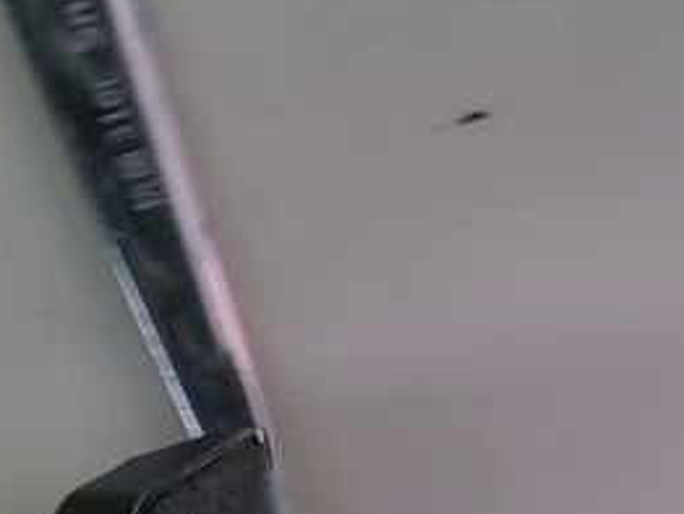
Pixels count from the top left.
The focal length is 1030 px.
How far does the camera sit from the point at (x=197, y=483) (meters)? 0.084 m
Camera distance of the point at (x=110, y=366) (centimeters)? 11.9 cm
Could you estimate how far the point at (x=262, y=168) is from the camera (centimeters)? 12.4 cm
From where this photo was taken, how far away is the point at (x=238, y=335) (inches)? 4.9 in
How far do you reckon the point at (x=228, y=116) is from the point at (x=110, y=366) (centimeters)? 3.1 cm
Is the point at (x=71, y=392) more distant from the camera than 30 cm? no
